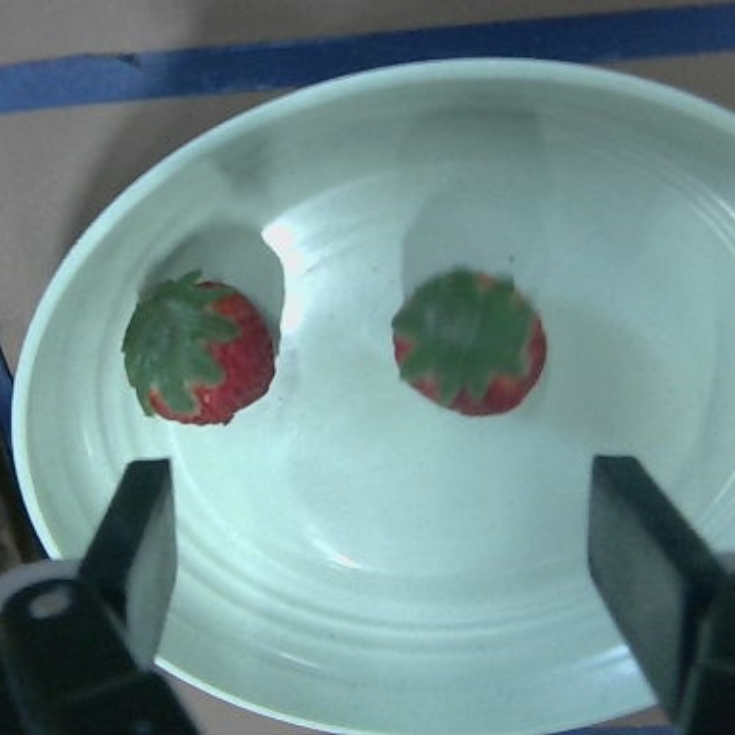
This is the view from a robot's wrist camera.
### So the gripper opens to 2 inches. Is the strawberry at (198,346) too wide for it?
no

### Across the image, toward the plate at (386,580), which way does the strawberry at (198,346) need to go? Left or right?
right

### I need the image direction: is the strawberry at (198,346) up or down from the plate at (386,580) in this shot?
up

